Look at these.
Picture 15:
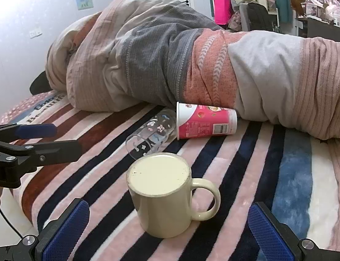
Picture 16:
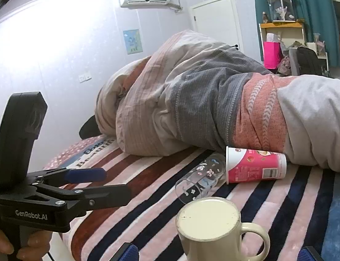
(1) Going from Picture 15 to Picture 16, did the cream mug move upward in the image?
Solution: no
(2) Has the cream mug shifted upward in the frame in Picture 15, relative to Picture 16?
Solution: yes
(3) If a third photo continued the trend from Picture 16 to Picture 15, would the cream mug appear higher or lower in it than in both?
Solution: higher
